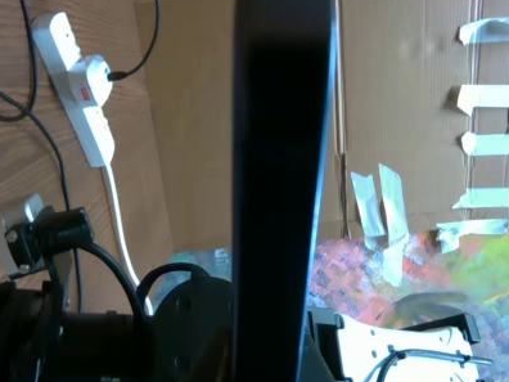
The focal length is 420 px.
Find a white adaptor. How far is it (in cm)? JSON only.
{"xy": [77, 72], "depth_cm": 48.7}
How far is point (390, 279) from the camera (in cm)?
110.0
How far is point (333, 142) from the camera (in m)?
0.990
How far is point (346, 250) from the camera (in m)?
1.076
